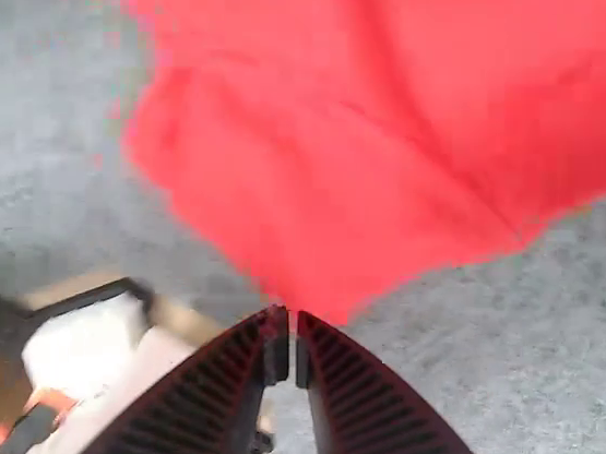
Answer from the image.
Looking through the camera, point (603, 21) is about 14.5cm away.
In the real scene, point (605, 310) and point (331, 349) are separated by 14.1cm, point to point.
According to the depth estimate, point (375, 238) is 19.3cm from the camera.
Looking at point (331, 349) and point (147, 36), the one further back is point (147, 36).
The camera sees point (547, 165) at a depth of 16.9cm.
